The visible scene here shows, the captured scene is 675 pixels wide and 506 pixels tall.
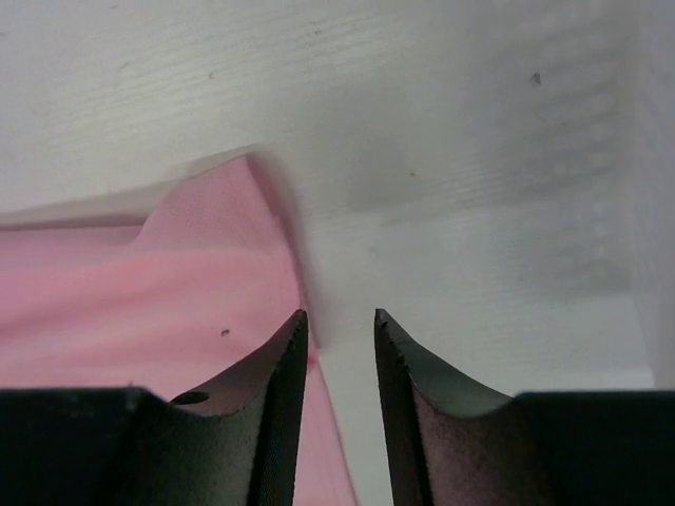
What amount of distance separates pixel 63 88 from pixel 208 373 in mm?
156

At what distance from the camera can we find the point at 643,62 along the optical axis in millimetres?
138

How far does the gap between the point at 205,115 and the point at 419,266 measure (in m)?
0.110

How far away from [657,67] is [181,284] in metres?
0.212

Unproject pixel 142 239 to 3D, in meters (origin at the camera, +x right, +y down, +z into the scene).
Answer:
(-0.096, -0.009, 0.195)

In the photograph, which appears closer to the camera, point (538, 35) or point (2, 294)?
point (538, 35)

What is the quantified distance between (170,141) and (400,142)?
9.4cm

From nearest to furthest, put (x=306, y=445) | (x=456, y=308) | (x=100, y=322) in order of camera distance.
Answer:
(x=456, y=308) → (x=100, y=322) → (x=306, y=445)

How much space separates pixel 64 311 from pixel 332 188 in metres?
0.160

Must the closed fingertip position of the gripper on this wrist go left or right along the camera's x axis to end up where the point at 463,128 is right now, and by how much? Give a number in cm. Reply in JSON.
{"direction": "right", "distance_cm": 4.6}

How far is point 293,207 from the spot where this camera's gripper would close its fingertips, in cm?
5.4

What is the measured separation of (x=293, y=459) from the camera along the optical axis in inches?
4.26

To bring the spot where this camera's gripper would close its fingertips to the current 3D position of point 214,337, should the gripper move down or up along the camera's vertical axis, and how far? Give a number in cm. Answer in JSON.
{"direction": "down", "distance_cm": 2.4}

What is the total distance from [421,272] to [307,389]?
10.0cm

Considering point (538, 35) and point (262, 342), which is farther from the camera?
point (262, 342)

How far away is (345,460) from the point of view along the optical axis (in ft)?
0.874

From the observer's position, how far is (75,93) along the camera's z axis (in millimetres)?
164

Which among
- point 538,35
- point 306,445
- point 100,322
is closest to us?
point 538,35

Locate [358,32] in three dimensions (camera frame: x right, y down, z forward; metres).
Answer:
(0.004, -0.079, 0.143)

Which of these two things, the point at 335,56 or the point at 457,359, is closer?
the point at 335,56

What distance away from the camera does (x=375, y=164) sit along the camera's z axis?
0.166 meters

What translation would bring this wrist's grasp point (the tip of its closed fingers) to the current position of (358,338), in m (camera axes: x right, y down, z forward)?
(0.008, 0.023, 0.064)

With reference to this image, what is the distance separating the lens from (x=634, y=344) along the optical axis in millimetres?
196

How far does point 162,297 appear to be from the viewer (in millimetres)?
210

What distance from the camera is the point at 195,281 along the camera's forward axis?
20.4 cm

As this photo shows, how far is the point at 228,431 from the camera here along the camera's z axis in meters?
0.050

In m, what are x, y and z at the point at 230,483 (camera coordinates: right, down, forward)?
(-0.016, 0.032, 0.058)
